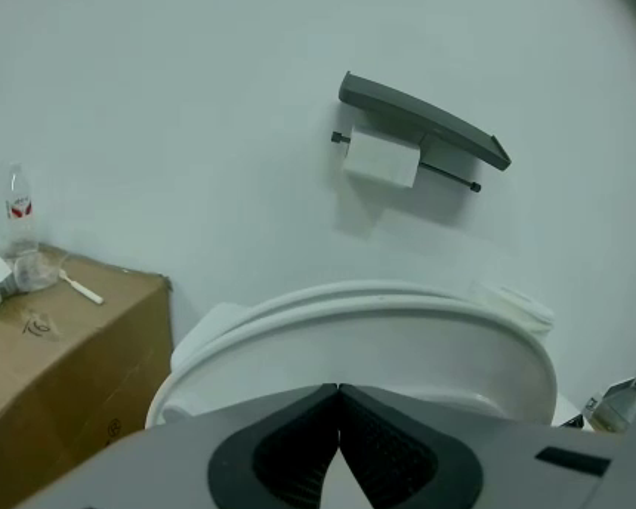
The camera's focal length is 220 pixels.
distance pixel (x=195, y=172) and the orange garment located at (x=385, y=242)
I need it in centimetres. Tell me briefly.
No orange garment in view, so I can't say.
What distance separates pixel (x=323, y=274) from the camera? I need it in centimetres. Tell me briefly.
Somewhere near 41.2 cm.
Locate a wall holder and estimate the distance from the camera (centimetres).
(x=423, y=114), 27.2 cm
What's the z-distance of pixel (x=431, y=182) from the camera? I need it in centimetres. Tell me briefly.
Close to 37.3 cm.
